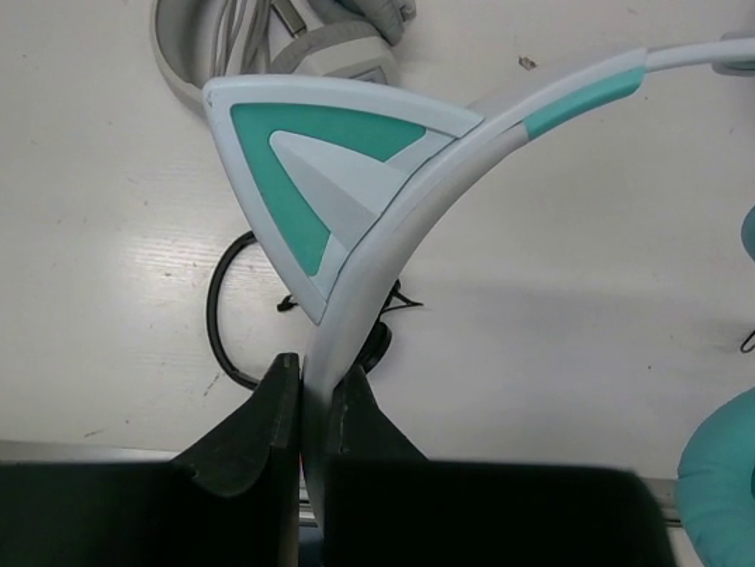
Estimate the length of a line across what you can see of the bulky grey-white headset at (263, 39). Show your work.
Real size ≈ 20.5 cm
Opposite edges: (152, 39), (399, 39)
Size in the image = 399 - 152 = 247 px
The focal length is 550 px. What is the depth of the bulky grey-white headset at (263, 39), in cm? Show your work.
Distance = focal length * real size / size in the image = 550 * 20.5 / 247 = 45.6 cm
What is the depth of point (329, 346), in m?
0.121
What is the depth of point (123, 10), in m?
0.507
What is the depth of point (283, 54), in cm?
43.3
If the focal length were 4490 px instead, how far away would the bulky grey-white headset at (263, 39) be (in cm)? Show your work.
Distance = focal length * real size / size in the image = 4490 * 20.5 / 247 = 372.7 cm
